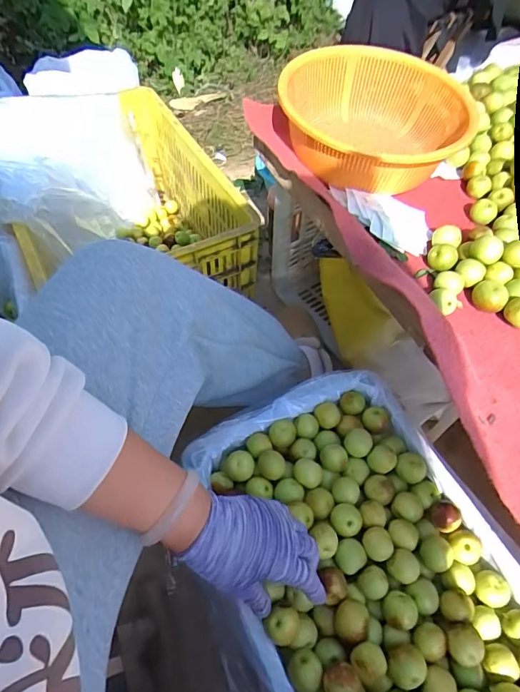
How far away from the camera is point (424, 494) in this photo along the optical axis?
0.51m

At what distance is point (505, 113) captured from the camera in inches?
26.44

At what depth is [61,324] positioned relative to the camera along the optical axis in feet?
1.32

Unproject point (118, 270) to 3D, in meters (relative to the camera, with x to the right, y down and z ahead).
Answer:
(-0.143, -0.076, 0.436)

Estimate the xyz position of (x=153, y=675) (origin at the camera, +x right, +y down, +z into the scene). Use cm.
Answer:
(-14.6, 45.3, 59.1)

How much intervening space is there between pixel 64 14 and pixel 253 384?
1658mm

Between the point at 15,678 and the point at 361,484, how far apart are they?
1.379 ft

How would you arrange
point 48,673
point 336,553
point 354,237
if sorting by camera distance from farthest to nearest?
point 354,237 → point 336,553 → point 48,673

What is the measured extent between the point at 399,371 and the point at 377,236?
0.788 feet

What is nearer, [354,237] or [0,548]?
[0,548]

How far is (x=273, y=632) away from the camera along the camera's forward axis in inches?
16.06

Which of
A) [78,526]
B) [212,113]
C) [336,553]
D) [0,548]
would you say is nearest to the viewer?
[0,548]

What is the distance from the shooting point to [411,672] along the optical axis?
15.65 inches

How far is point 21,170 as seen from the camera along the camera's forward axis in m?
0.77

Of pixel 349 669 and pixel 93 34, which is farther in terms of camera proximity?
pixel 93 34

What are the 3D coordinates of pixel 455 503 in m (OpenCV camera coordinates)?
(0.227, 0.183, 0.499)

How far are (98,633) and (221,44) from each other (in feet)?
7.44

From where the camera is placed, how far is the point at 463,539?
472mm

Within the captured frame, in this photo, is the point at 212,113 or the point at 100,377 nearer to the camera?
the point at 100,377

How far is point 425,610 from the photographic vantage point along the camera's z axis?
441mm

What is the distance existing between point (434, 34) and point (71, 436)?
4.317ft

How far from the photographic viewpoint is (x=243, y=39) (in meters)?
1.94

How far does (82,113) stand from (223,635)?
0.99 m
